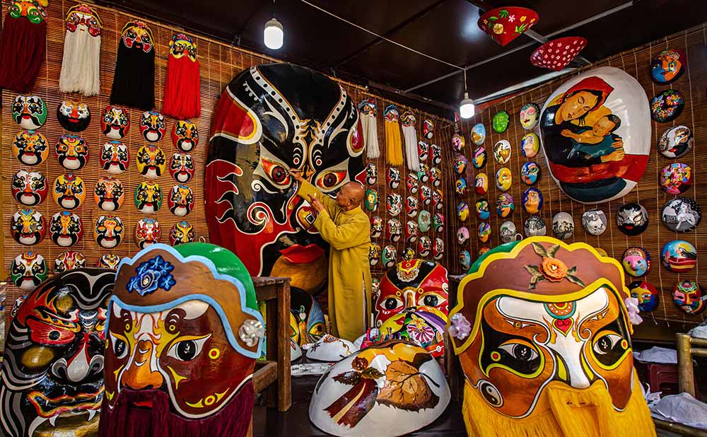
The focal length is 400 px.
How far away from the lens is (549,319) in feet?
4.70

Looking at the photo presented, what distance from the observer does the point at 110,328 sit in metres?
1.33

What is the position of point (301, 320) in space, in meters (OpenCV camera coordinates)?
(-0.40, 0.79, 3.11)

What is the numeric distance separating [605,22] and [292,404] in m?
3.79

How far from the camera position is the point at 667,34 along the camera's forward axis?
352cm

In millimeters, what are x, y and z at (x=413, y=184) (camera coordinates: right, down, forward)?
(702, -398, 4688)

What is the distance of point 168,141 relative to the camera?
3.09 m

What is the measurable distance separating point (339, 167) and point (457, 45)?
5.41 ft

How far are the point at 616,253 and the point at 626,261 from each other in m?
0.13

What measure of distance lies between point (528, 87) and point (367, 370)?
4.19 m

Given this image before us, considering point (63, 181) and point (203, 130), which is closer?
point (63, 181)

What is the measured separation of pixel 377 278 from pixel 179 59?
8.93ft

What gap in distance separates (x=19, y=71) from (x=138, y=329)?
86.0 inches

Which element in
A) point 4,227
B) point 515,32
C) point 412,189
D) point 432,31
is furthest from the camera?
point 412,189

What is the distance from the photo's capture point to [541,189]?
12.9 feet

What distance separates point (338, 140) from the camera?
3.43 metres

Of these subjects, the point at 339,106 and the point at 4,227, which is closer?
the point at 4,227

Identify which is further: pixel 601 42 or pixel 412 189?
pixel 412 189

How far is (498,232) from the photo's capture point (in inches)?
172

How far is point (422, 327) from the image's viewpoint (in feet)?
8.66

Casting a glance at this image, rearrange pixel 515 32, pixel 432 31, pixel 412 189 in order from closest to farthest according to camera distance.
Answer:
pixel 515 32
pixel 432 31
pixel 412 189

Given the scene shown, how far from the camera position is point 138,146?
9.73 ft

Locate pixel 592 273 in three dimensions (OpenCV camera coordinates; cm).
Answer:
(90, 21, 151)
